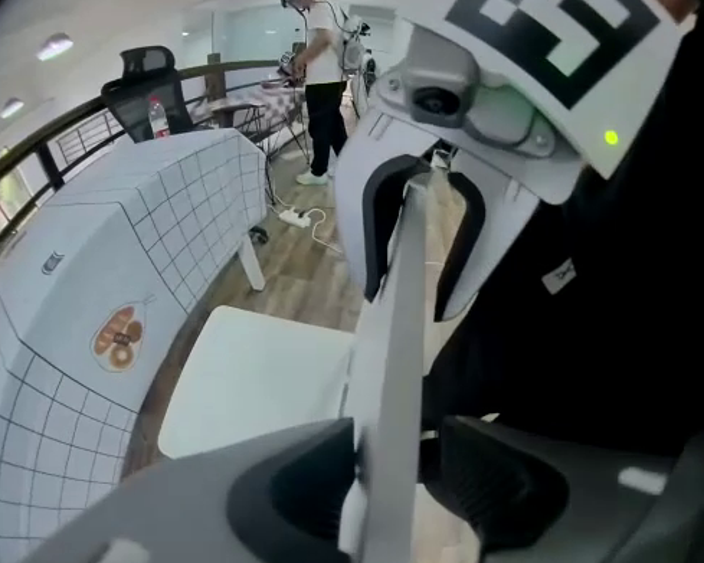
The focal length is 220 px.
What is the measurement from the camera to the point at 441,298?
0.419ft

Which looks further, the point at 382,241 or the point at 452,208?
the point at 452,208

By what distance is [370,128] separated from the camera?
97mm

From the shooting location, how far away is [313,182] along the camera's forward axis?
73.31 inches

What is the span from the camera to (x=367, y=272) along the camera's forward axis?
0.135 meters

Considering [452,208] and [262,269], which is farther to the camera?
[452,208]

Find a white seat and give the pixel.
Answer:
(251, 380)

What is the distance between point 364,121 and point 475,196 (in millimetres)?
66

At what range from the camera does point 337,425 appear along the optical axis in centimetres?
7.7

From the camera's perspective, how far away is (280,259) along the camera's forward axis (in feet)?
4.094

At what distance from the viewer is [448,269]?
122 millimetres

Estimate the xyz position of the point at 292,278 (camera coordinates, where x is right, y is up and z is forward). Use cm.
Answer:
(-31.2, 1.8, 116.0)

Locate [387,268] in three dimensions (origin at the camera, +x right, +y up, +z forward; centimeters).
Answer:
(2.2, 0.8, 13.3)

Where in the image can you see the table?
(69,330)

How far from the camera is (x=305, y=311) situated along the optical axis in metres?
1.032

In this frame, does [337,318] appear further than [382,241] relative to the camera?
Yes

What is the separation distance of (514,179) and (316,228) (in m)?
1.443

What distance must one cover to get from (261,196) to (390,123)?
85.0 centimetres

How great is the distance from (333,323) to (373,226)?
913mm
